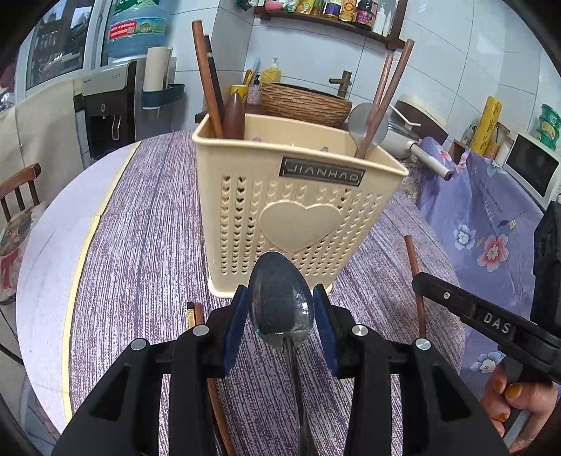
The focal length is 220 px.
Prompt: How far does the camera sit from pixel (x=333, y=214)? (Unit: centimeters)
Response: About 14.4 centimeters from the camera.

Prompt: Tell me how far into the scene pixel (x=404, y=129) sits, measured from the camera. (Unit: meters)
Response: Roughly 0.629 meters from the viewpoint.

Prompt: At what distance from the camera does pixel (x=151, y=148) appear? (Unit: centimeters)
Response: The depth is 40.3 centimeters.

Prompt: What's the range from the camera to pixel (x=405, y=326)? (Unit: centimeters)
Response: Around 21.1 centimeters.

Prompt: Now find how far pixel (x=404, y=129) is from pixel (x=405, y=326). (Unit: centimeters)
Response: Roughly 72.0 centimeters.

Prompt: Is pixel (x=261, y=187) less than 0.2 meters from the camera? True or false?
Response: True.

